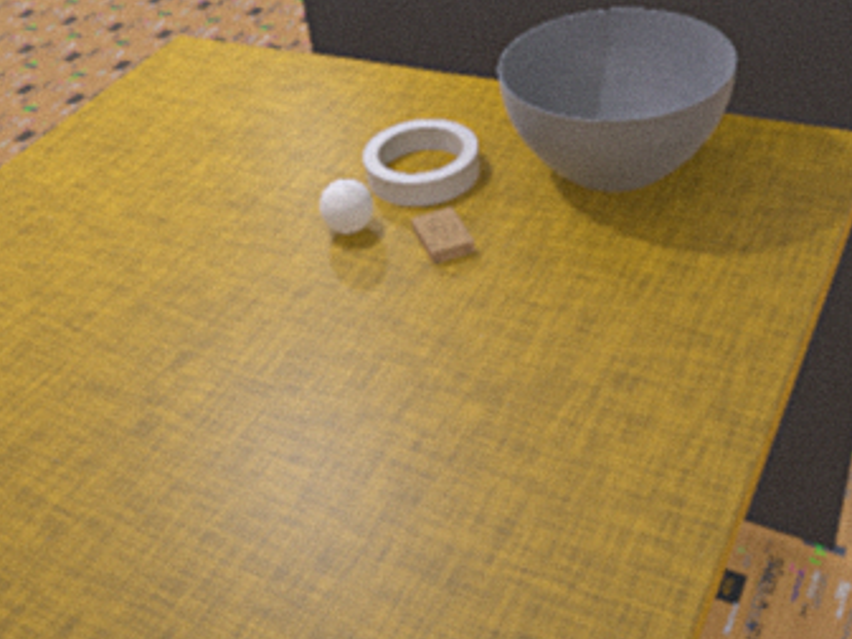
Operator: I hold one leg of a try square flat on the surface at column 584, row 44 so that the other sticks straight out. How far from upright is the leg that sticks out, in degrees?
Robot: 77
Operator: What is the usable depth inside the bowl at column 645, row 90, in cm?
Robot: 9.2
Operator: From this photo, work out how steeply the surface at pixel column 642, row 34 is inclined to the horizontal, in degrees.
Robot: 80
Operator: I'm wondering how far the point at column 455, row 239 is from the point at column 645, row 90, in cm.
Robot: 23.9
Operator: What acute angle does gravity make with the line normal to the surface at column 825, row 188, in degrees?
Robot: 0
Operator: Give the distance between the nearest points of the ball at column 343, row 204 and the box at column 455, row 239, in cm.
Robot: 3.3
